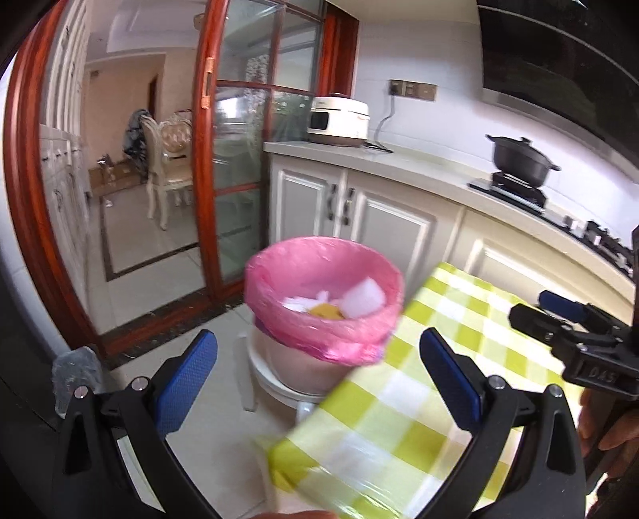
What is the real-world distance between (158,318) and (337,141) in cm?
120.2

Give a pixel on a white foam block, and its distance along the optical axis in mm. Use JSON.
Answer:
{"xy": [362, 300], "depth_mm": 373}

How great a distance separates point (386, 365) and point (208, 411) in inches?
29.70

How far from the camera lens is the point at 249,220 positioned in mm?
1236

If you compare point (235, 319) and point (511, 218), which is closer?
point (511, 218)

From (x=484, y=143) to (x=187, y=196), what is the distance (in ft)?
8.754

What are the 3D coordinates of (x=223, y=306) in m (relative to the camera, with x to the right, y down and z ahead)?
(-0.501, 0.231, 1.212)

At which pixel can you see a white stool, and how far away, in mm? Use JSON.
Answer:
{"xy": [276, 383], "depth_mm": 419}

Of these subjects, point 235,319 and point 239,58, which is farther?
point 235,319

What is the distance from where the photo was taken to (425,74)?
33.30 inches

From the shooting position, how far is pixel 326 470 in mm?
188

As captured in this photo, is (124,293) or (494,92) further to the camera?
(124,293)

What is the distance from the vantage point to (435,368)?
0.091 m

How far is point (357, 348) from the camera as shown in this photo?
30.9 centimetres

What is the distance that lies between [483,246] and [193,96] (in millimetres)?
1122

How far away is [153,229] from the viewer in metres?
1.887

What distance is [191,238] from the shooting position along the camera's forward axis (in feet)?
5.887

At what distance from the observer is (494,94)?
626 mm

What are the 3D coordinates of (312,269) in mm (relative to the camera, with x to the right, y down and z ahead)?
(-12, 15, 493)

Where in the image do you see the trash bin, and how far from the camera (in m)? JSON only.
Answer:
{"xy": [324, 304], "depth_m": 0.436}
